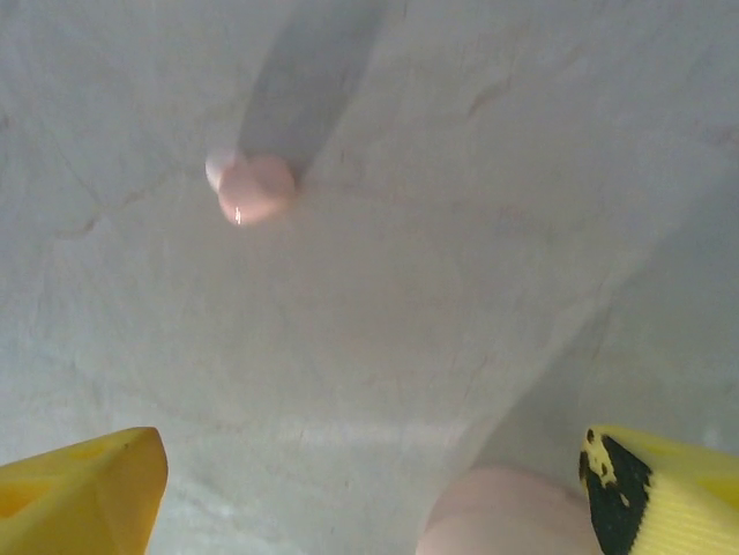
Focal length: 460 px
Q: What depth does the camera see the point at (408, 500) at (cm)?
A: 12.9 cm.
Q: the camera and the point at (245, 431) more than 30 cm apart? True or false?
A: False.
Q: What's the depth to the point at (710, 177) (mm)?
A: 93 mm.
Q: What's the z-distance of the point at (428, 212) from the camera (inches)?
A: 4.5 in.
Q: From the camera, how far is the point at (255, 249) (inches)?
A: 5.3 in.
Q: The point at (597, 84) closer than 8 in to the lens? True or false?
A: True.
